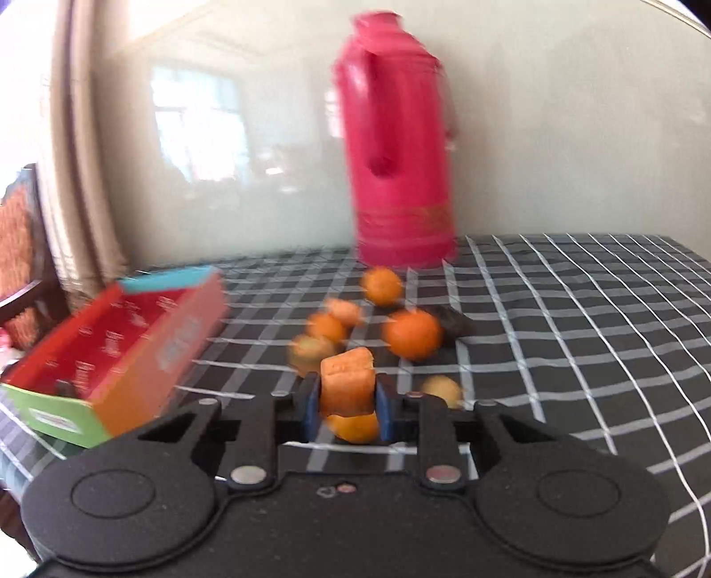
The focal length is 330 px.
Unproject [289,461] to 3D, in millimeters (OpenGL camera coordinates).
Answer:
(-35, -96, -181)

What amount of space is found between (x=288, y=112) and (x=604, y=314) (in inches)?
21.56

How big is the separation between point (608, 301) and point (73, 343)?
0.595 meters

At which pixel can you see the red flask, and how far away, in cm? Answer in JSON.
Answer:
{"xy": [400, 170], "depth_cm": 37.1}

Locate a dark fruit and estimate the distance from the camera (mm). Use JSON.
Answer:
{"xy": [451, 322], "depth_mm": 260}

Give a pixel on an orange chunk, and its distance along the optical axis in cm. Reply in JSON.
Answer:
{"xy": [348, 383], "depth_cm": 11.5}

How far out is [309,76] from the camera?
0.462m

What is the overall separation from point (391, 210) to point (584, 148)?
1.258ft

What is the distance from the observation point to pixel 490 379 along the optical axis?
21.9cm

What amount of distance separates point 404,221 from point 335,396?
12.74 inches

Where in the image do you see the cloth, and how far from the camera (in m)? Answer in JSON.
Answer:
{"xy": [577, 338], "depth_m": 0.237}

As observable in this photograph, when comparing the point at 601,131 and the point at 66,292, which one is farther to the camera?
the point at 66,292

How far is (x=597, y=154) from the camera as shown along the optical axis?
16.19 inches

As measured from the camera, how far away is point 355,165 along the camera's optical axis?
1.308ft

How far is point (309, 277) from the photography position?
0.441 meters

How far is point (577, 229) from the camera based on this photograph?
0.476 meters

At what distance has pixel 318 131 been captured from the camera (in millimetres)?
504

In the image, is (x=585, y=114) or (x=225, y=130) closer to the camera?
(x=585, y=114)

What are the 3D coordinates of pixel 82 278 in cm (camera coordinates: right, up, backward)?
(-58.0, 5.1, -55.1)

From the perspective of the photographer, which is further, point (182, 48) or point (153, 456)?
point (182, 48)

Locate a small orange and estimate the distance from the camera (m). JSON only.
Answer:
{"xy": [354, 427], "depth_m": 0.181}

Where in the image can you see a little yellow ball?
(441,391)

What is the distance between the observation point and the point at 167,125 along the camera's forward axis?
535 millimetres
